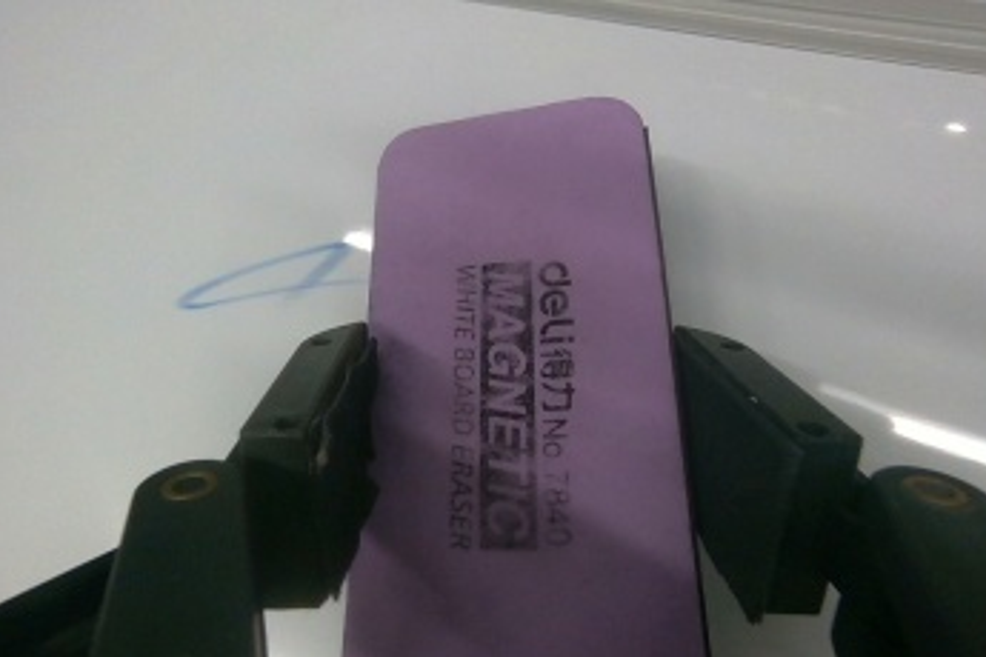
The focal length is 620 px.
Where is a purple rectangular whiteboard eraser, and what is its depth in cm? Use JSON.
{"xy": [521, 581], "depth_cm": 7.8}
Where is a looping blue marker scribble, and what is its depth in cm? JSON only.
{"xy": [332, 252], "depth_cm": 14.9}
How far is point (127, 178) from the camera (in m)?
0.175
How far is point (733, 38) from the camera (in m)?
0.144
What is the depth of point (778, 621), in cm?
9.4
